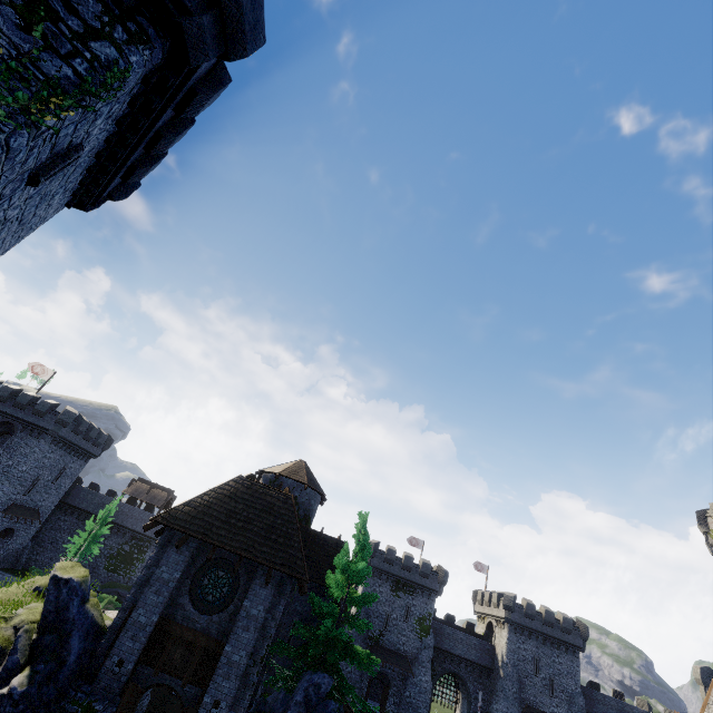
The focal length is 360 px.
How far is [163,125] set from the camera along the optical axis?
12.7 meters

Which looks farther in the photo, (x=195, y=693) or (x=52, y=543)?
(x=52, y=543)

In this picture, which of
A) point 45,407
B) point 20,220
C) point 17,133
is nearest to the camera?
point 17,133

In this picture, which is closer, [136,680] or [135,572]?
[136,680]

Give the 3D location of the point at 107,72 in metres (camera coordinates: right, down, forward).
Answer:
(-5.23, -5.95, 7.48)

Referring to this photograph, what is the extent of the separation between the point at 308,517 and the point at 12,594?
1724cm

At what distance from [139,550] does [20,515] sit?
14527 millimetres

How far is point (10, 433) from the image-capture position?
41625 millimetres

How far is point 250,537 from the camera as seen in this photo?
1574 centimetres

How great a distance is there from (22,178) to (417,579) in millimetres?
55046

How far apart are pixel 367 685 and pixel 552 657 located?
24431mm

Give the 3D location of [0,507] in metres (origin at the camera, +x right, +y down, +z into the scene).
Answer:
(-38.25, 16.22, 38.31)

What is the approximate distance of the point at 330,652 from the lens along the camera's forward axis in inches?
600

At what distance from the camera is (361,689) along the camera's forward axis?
42.1 m

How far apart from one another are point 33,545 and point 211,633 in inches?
2040

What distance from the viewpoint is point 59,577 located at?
14.0 m

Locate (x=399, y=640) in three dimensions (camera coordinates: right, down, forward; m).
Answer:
(5.41, 35.76, 44.97)

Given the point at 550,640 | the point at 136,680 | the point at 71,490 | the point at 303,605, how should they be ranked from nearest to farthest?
the point at 136,680
the point at 303,605
the point at 550,640
the point at 71,490

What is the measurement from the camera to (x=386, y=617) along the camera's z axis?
45875mm

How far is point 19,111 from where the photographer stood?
6.32 meters

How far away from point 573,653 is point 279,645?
51.0m

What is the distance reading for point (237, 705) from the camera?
13.0 m
